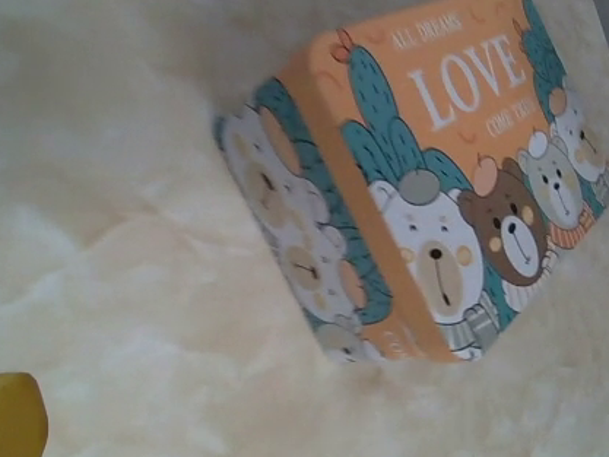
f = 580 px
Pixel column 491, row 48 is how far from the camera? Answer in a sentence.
Seen from the camera, pixel column 491, row 48 lies at a depth of 25.8 centimetres.

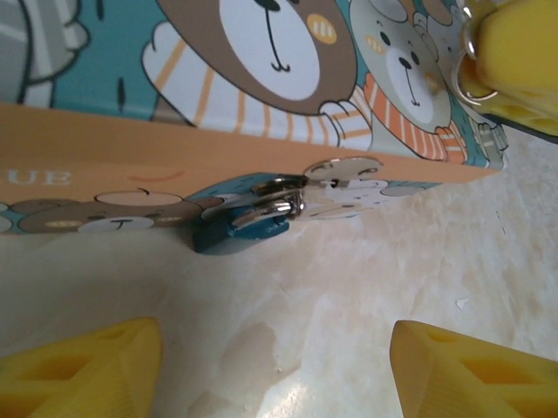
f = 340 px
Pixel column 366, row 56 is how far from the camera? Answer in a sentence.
Seen from the camera, pixel column 366, row 56 lies at a depth of 8.4 centimetres.

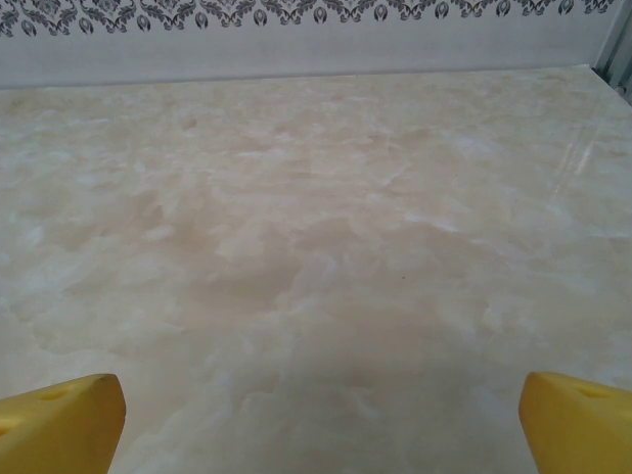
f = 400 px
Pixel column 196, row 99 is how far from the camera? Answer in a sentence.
Seen from the camera, pixel column 196, row 99 lies at a depth of 37.4 centimetres.

